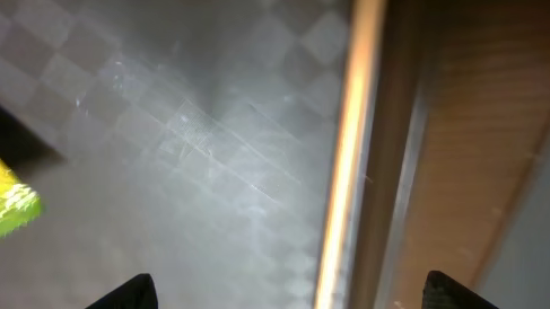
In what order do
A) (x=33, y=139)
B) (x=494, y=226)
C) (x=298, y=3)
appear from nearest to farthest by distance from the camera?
(x=298, y=3) → (x=33, y=139) → (x=494, y=226)

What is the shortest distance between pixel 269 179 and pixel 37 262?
0.361 ft

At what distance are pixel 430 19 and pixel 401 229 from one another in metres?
0.09

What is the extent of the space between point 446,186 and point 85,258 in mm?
155

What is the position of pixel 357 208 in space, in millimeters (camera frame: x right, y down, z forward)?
(33, 22, 147)

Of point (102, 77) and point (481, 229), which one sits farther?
point (481, 229)

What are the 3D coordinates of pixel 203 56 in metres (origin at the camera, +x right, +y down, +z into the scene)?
(-0.022, -0.030, 0.113)

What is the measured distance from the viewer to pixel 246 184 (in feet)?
0.46

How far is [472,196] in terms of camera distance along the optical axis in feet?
0.48

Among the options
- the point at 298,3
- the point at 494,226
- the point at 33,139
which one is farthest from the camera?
the point at 494,226

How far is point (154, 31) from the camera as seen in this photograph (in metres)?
0.11

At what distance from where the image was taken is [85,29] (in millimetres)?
108

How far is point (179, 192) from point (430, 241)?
0.11 m

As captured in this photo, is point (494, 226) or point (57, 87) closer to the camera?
point (57, 87)

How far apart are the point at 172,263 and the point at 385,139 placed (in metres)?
0.11

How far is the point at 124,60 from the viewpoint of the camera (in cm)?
11.3

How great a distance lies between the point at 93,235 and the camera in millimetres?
151

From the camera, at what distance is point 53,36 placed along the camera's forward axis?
109 millimetres

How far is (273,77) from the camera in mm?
117

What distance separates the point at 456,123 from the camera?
12.9cm

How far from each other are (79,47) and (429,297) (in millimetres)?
120

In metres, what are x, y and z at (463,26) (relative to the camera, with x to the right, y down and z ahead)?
(0.057, -0.039, 0.111)

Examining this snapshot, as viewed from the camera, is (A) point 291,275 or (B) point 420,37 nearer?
(B) point 420,37
